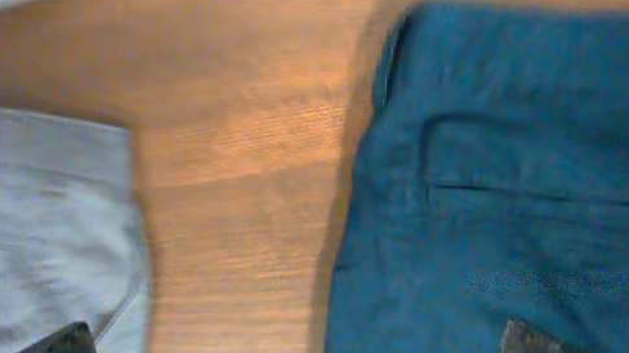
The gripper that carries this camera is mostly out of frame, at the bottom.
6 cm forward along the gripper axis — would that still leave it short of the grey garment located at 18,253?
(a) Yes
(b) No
(a) Yes
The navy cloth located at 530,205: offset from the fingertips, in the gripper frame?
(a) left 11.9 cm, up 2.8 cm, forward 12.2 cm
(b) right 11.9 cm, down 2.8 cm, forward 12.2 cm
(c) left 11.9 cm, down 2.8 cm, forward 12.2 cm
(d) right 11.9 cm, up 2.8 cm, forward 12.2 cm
(b) right 11.9 cm, down 2.8 cm, forward 12.2 cm
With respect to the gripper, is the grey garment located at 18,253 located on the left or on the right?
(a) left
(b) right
(a) left
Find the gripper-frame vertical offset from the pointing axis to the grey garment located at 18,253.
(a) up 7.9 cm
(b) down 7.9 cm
(b) down 7.9 cm
